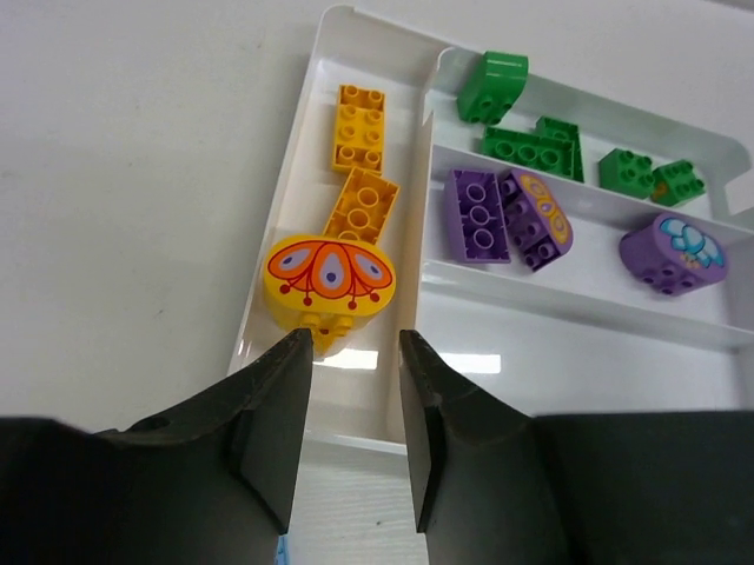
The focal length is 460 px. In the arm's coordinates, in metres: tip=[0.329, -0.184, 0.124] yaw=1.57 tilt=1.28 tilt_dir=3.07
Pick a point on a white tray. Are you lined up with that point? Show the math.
White tray: pixel (571, 336)
Going straight down, the gripper lands at: (319, 395)
Error right in the image ≈ 0.165 m
Error up in the image ≈ 0.042 m
Image right, in the arm's axes = (cos(yaw), sin(yaw)) = (cos(1.57), sin(1.57)) = (0.001, 1.000)
Image up, in the arm's axes = (-sin(yaw), cos(yaw)) = (-1.000, 0.001)
Move = error right × image right + error up × image up = 0.165 × (0.001, 1.000) + 0.042 × (-1.000, 0.001) = (-0.042, 0.165) m
New position = tip + move = (0.329, -0.184) + (-0.042, 0.165) = (0.287, -0.019) m
Distance to move = √((-0.042)² + 0.165²) = 0.170 m
Lined up (within 0.02 m)? 0.170 ≥ 0.02, so no
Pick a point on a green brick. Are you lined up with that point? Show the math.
Green brick: pixel (496, 85)
Going straight down, the gripper lands at: (319, 395)
Error right in the image ≈ 0.105 m
Error up in the image ≈ 0.200 m
Image right, in the arm's axes = (cos(yaw), sin(yaw)) = (cos(1.57), sin(1.57)) = (0.001, 1.000)
Image up, in the arm's axes = (-sin(yaw), cos(yaw)) = (-1.000, 0.001)
Move = error right × image right + error up × image up = 0.105 × (0.001, 1.000) + 0.200 × (-1.000, 0.001) = (-0.200, 0.105) m
New position = tip + move = (0.329, -0.184) + (-0.200, 0.105) = (0.129, -0.079) m
Distance to move = √((-0.200)² + 0.105²) = 0.226 m
Lined up (within 0.02 m)? 0.226 ≥ 0.02, so no
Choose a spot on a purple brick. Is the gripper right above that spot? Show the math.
Purple brick: pixel (475, 223)
Going straight down, the gripper lands at: (319, 395)
Error right in the image ≈ 0.089 m
Error up in the image ≈ 0.103 m
Image right, in the arm's axes = (cos(yaw), sin(yaw)) = (cos(1.57), sin(1.57)) = (0.001, 1.000)
Image up, in the arm's axes = (-sin(yaw), cos(yaw)) = (-1.000, 0.001)
Move = error right × image right + error up × image up = 0.089 × (0.001, 1.000) + 0.103 × (-1.000, 0.001) = (-0.103, 0.089) m
New position = tip + move = (0.329, -0.184) + (-0.103, 0.089) = (0.226, -0.095) m
Distance to move = √((-0.103)² + 0.089²) = 0.136 m
Lined up (within 0.02 m)? 0.136 ≥ 0.02, so no
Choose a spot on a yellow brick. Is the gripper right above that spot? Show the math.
Yellow brick: pixel (359, 111)
Going straight down, the gripper lands at: (319, 395)
Error right in the image ≈ 0.016 m
Error up in the image ≈ 0.177 m
Image right, in the arm's axes = (cos(yaw), sin(yaw)) = (cos(1.57), sin(1.57)) = (0.001, 1.000)
Image up, in the arm's axes = (-sin(yaw), cos(yaw)) = (-1.000, 0.001)
Move = error right × image right + error up × image up = 0.016 × (0.001, 1.000) + 0.177 × (-1.000, 0.001) = (-0.177, 0.016) m
New position = tip + move = (0.329, -0.184) + (-0.177, 0.016) = (0.152, -0.168) m
Distance to move = √((-0.177)² + 0.016²) = 0.178 m
Lined up (within 0.02 m)? 0.178 ≥ 0.02, so no
